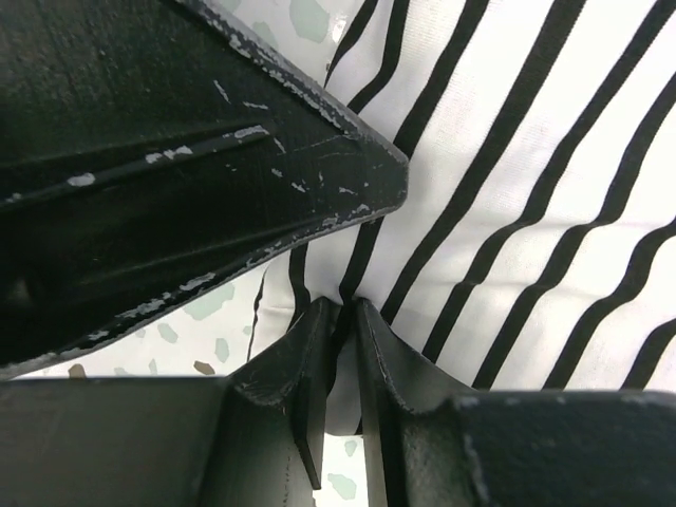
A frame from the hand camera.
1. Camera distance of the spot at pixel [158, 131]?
roughly 6.5 cm
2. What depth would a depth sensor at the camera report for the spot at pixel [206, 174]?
roughly 7.1 cm
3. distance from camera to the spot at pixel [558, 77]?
roughly 11.6 cm
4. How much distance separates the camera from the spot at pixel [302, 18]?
roughly 13.4 cm
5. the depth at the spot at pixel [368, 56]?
roughly 12.9 cm
